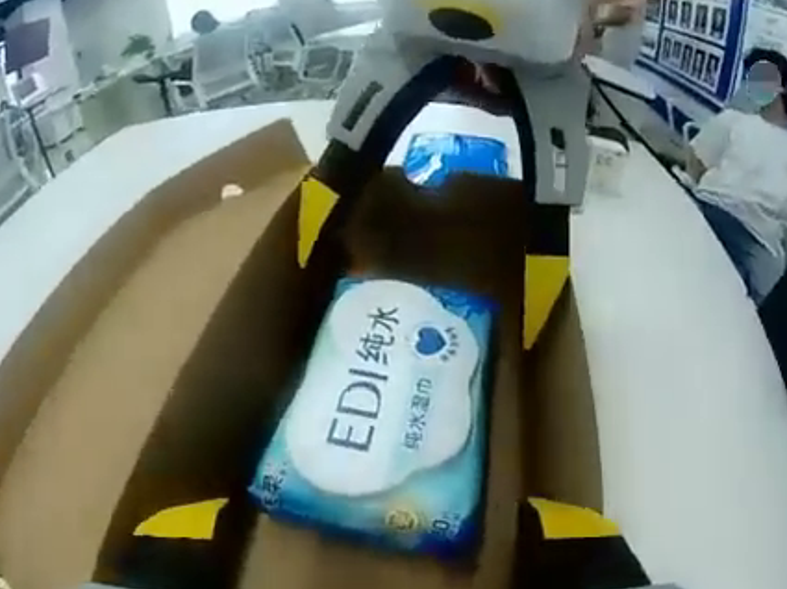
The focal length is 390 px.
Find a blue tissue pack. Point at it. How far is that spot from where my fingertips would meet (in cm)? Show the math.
Where the fingertips would meet: at (363, 486), depth ≈ 12.4 cm
Blue tissue pack: at (374, 454), depth ≈ 14.5 cm
Forward = object depth − fingertip depth = 14.5 − 12.4 = 2.1 cm
Right of the fingertips ≈ 0.4 cm
Down from the fingertips ≈ -0.5 cm
Distance = √(forward² + right² + down²) = √(2.1² + 0.4² + (-0.5)²) = 2.2 cm
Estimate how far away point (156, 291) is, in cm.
20.1
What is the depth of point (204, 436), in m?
0.15
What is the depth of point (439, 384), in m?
0.17
